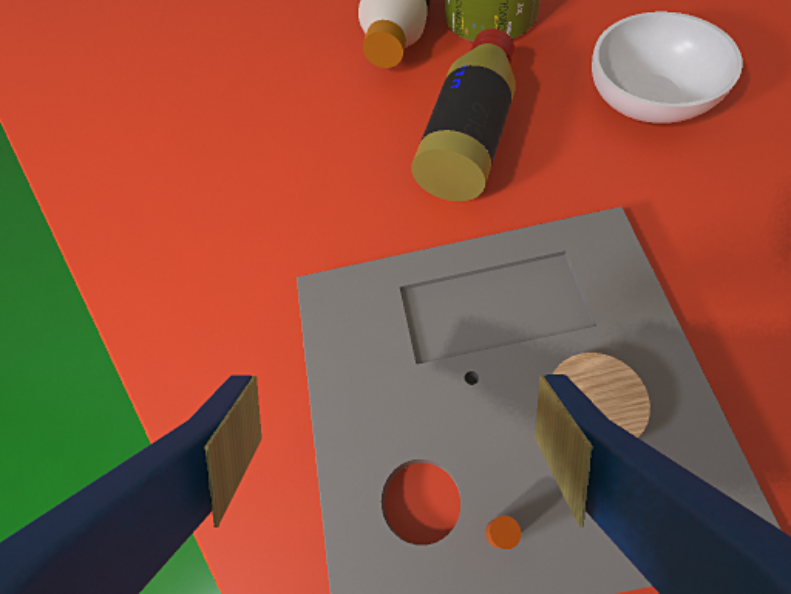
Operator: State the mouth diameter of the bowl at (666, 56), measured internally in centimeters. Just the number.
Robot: 8.4
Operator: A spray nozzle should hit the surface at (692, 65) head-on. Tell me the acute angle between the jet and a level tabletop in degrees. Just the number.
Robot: 48
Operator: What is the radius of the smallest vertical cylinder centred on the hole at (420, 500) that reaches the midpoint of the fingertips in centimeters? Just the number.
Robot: 2.2
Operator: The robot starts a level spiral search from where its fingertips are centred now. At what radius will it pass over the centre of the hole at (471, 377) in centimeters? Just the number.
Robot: 4.8
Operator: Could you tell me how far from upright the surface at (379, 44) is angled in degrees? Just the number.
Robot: 0
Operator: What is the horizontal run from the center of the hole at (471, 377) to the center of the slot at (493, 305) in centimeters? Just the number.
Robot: 4.4
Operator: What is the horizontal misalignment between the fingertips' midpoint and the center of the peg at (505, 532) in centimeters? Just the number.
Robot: 5.1
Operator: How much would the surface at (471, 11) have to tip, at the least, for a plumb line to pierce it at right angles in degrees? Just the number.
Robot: 90
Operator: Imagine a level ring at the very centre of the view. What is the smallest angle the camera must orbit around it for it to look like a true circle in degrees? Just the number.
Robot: 27
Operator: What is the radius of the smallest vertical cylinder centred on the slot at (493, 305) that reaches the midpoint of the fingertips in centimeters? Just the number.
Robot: 9.1
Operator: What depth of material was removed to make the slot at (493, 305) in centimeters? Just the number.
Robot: 0.5
